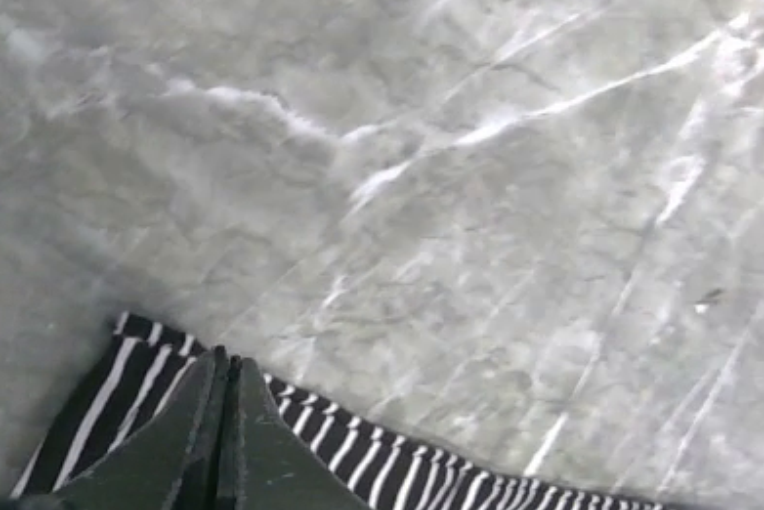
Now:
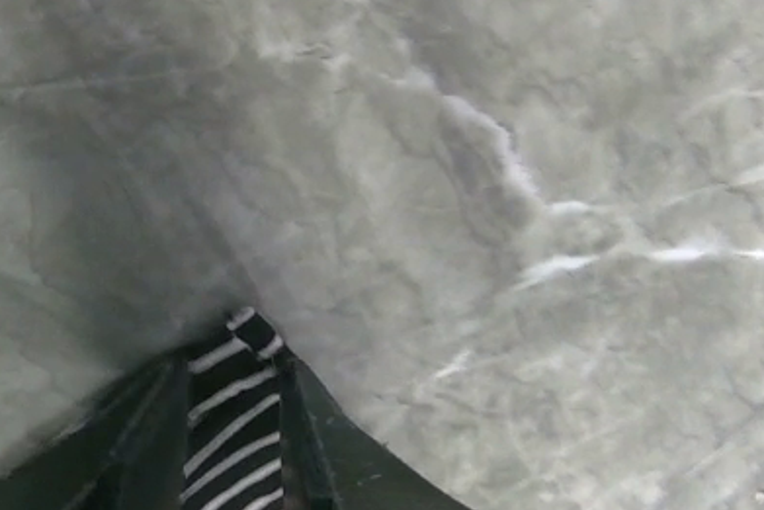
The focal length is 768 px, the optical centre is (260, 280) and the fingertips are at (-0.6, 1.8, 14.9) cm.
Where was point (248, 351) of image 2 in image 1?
[141, 343]
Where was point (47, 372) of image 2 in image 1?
[1, 408]
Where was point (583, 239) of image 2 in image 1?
[388, 152]
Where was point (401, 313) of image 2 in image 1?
[264, 265]
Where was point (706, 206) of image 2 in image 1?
[482, 87]
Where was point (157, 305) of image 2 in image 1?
[61, 327]
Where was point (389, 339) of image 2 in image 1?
[265, 288]
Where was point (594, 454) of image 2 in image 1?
[511, 322]
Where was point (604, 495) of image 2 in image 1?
[544, 355]
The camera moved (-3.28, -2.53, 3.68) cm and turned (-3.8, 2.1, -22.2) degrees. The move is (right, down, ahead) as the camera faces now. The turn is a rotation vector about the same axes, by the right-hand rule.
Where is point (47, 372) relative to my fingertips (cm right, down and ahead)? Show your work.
Same point in image 1: (1, 408)
Lens distortion: small
Without the rotation = (1, 408) rotated by (3.8, -2.1, 22.2) degrees = (-49, 245)
Shift in y = 245 − 372 = -127 px
Pixels from centre = 245 − 280 = -35 px
Depth = (focal length × move down − pixels from centre × move ahead) ÷ shift = (768 × (-2.53) − (-35) × 3.68) ÷ (-127) = (-1943.04 − (-128.8)) ÷ (-127) = -1814.24 ÷ (-127) = 14.3 cm
Right of the camera = (x − centre x) × depth ÷ focal length = (47 − 260) × 14.3 ÷ 768 = -4.0 cm
Down from the camera = (y − centre y) × depth ÷ focal length = (372 − 280) × 14.3 ÷ 768 = 1.7 cm
Offset = (right, down, depth) − fingertips = (-4.0, 1.7, 14.3) − (-0.6, 1.8, 14.9) = (-3.4, -0.1, -0.6) cm
Is that point where the fingertips would close? maybe
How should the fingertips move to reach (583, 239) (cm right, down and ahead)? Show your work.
Same point in image 1: (388, 152)
Lens distortion: small
Without the rotation = (388, 152) rotated by (3.8, -2.1, 22.2) degrees = (410, 154)
Shift in x = 410 − 583 = -173 px
Pixels from centre = 410 − 260 = 150 px
Depth = (focal length × move right − pixels from centre × move ahead) ÷ shift = (768 × (-3.28) − 150 × 3.68) ÷ (-173) = (-2519.04 − 552) ÷ (-173) = -3071.04 ÷ (-173) = 17.8 cm
Right of the camera = (x − centre x) × depth ÷ focal length = (583 − 260) × 17.8 ÷ 768 = 7.5 cm
Down from the camera = (y − centre y) × depth ÷ focal length = (239 − 280) × 17.8 ÷ 768 = -1.0 cm
Offset = (right, down, depth) − fingertips = (7.5, -1.0, 17.8) − (-0.6, 1.8, 14.9) = (8.1, -2.8, 2.9) cm
Is that point where the fingertips would close? no
